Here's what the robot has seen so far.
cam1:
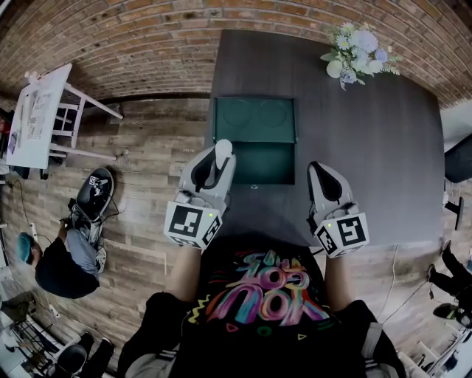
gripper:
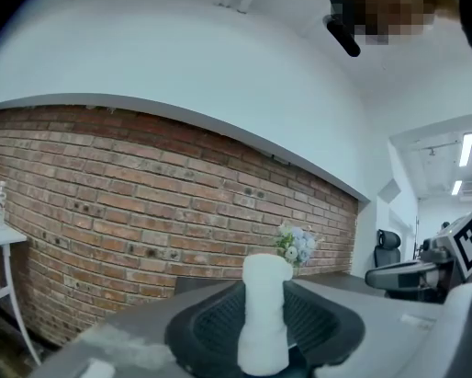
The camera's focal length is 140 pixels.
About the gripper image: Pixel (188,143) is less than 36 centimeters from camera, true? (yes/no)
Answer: no
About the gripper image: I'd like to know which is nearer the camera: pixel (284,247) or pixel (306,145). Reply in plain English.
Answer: Pixel (284,247) is nearer the lens.
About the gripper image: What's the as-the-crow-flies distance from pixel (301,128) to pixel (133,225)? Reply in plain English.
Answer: It's about 91.5 centimeters.
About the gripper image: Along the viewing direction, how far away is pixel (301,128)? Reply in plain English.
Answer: Roughly 68.4 centimeters.
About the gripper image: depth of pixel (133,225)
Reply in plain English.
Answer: Pixel (133,225) sits about 50.0 centimeters away.
